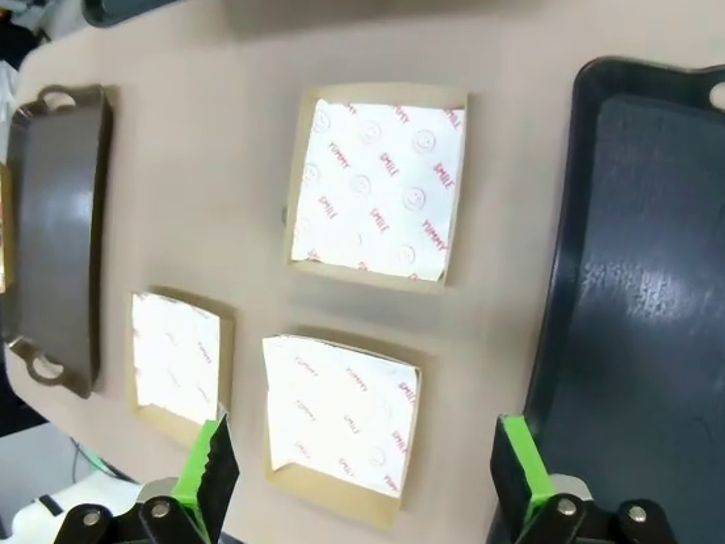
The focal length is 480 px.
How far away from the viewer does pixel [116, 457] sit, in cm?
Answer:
54.6 cm
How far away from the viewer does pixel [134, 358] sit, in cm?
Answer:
48.4 cm
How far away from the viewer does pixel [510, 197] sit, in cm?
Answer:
32.9 cm
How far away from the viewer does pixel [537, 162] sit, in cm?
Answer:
31.9 cm
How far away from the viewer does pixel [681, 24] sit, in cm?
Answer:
26.2 cm
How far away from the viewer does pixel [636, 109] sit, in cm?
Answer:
28.3 cm
